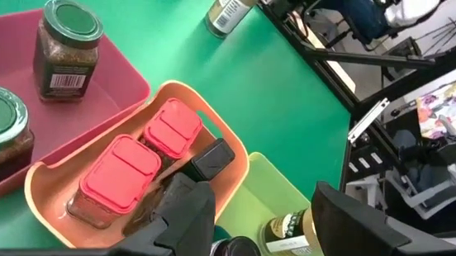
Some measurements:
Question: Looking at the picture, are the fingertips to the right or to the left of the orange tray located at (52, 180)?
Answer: Right.

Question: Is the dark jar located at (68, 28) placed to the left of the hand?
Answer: Yes.

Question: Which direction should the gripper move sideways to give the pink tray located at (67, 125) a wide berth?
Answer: Right.

